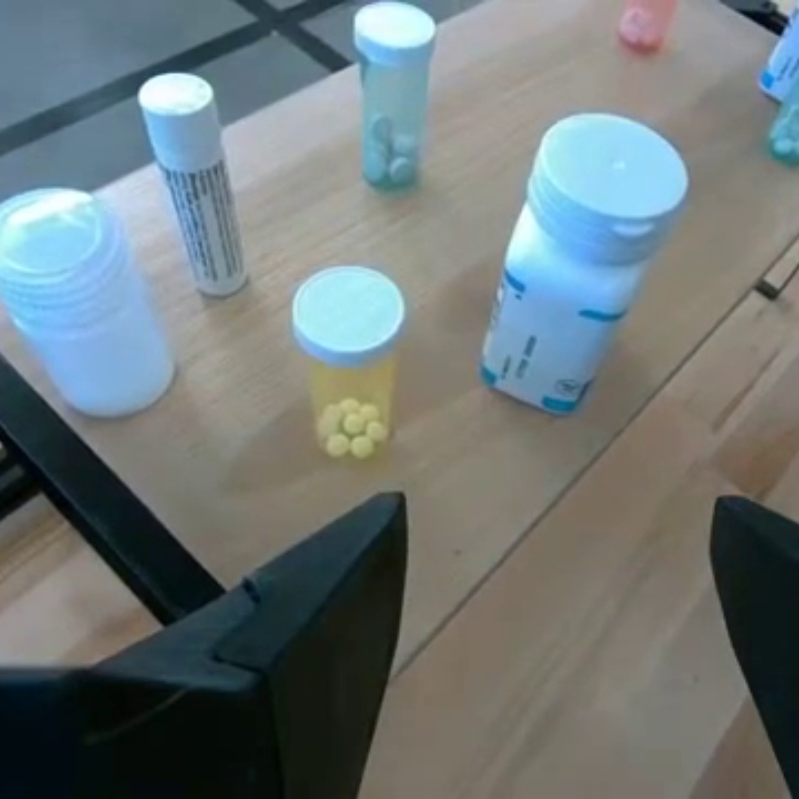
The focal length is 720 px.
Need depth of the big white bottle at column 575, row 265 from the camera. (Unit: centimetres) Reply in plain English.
The estimated depth of the big white bottle at column 575, row 265 from the camera is 18.4 centimeters.
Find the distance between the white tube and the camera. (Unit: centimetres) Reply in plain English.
From the lens, the white tube is about 20.0 centimeters away.
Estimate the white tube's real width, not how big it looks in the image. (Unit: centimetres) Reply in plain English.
The span of the white tube from edge to edge is 1.8 centimeters.
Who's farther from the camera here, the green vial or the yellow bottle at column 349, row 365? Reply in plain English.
In this photo, of the green vial and the yellow bottle at column 349, row 365, the more distant one is the green vial.
